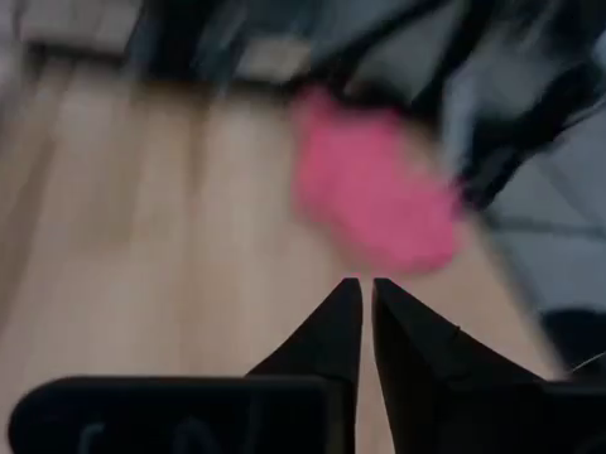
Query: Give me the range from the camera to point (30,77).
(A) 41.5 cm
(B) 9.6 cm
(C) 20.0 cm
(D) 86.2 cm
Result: (A) 41.5 cm
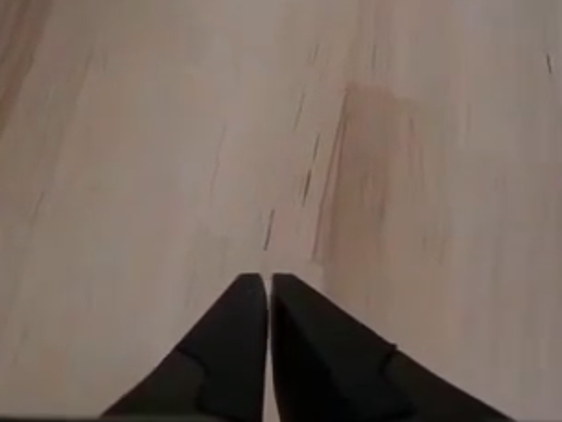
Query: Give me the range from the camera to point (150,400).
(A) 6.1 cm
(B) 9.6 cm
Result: (A) 6.1 cm
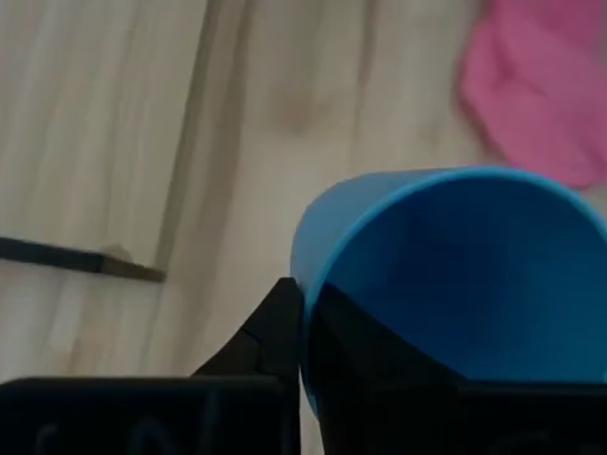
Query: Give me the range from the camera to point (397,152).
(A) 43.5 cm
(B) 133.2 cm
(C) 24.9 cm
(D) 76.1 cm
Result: (A) 43.5 cm
